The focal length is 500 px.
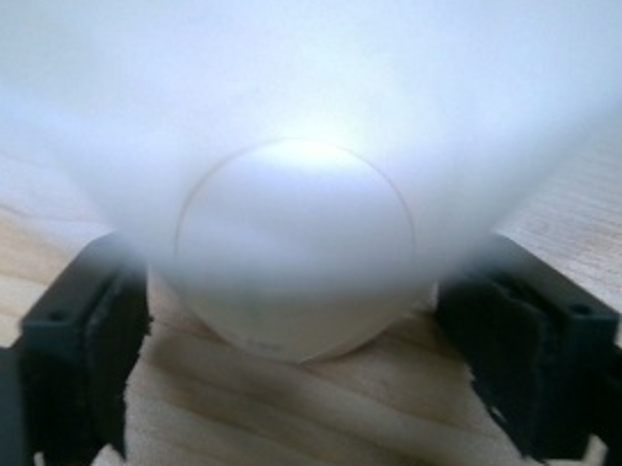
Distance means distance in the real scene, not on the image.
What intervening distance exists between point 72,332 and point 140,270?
0.03m

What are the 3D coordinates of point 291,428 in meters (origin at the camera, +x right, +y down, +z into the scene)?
(-0.004, 0.039, 0.100)

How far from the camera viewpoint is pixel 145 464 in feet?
0.31

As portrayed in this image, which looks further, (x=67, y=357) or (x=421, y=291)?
(x=421, y=291)

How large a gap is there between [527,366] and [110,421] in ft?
0.20

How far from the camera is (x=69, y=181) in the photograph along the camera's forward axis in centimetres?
10.7

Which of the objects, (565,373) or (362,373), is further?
(362,373)

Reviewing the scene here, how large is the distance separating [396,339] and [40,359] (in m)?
0.07

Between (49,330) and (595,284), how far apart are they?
0.11 meters

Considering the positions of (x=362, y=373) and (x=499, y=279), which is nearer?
(x=499, y=279)

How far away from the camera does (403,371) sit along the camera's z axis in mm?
106

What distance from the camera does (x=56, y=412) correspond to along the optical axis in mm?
63

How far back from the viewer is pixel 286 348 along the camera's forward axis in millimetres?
96

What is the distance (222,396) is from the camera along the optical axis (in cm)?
10.2

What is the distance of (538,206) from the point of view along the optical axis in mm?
107

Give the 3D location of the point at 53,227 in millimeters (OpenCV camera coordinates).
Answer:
(-63, -1, 115)

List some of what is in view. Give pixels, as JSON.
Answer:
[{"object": "cup", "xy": [296, 179]}]

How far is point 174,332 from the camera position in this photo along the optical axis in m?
0.10
